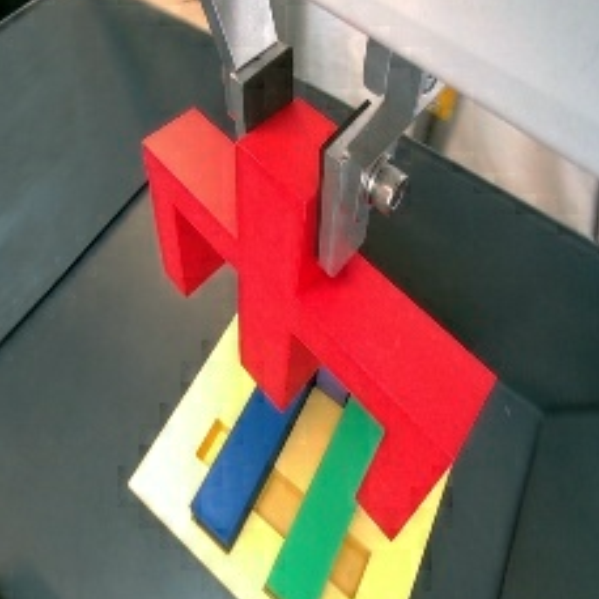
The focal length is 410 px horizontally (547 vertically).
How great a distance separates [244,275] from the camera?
159 millimetres

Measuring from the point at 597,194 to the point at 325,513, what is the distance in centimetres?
31.5

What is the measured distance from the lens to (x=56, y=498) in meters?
0.384

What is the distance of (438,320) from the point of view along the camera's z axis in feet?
1.569

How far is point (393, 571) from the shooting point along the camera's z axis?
0.326 m

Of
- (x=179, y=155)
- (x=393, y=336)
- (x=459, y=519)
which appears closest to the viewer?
(x=393, y=336)

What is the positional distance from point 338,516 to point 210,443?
0.432ft

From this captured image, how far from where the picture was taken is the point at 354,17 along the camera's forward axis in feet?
0.250

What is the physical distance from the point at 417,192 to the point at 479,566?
27.3 cm

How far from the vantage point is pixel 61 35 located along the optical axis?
499mm

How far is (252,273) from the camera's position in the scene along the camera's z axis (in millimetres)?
155

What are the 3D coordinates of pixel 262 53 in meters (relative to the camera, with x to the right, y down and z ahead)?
(-0.012, -0.058, 0.127)

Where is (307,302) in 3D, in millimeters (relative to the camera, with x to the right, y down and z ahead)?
(3, 1, 141)

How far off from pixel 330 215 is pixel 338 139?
0.016 metres

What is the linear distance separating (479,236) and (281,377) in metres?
0.300

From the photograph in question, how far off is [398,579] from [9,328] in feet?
1.489

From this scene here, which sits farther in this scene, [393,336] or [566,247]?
[566,247]

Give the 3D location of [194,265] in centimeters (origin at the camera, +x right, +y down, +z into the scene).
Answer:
(-5.5, -1.3, 21.3)

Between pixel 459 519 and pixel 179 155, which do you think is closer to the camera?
pixel 179 155

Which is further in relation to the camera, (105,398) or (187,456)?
(105,398)

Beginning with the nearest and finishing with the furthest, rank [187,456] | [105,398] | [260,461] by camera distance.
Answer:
[260,461]
[187,456]
[105,398]

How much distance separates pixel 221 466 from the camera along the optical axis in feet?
1.070

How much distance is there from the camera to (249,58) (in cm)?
12.5
